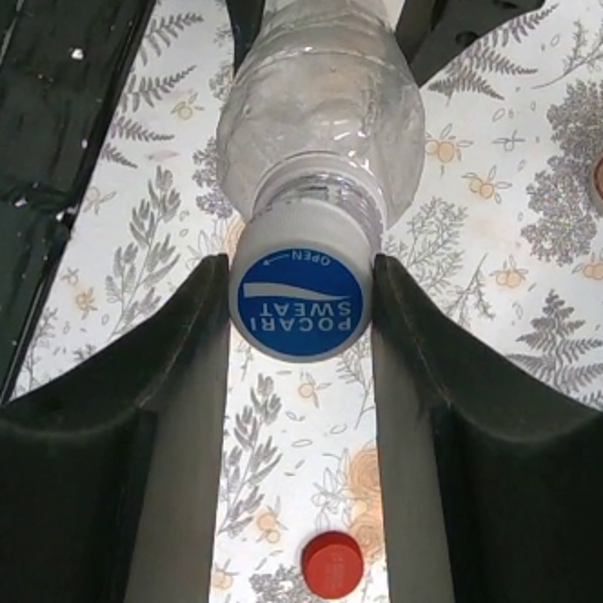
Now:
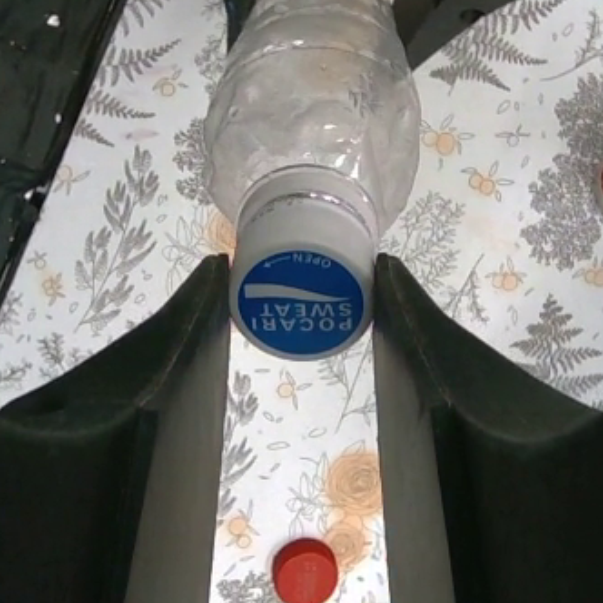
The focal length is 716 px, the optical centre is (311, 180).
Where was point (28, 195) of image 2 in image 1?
[59, 216]
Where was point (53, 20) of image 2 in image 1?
[77, 54]
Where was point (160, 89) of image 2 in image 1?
[178, 113]
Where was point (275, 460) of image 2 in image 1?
[299, 457]
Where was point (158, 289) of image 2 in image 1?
hidden
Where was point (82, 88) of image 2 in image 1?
[106, 114]
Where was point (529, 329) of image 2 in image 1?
[533, 323]
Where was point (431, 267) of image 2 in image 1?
[438, 268]
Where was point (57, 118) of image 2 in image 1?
[83, 144]
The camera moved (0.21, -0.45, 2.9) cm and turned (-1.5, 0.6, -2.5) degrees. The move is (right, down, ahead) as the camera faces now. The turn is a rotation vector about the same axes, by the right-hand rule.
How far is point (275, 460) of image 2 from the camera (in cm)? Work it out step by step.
Match in image 1: (299, 457)
Lens distortion: small
With the camera's turn undone = (299, 457) rotated by (1.5, -0.6, 2.5) degrees = (280, 435)
Disparity in y = 435 − 460 = -25 px
Pixels from centre = 435 − 180 = 255 px
Depth = (focal length × move down − pixels from centre × move ahead) / disparity = (716 × (-0.45) − 255 × 2.9) / (-25) = (-322.2 − 739.5) / (-25) = -1061.7 / (-25) = 42.5 cm
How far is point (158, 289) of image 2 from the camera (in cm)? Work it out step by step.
Match in image 1: hidden, so can't triangulate
Estimated depth ≈ 40.6 cm
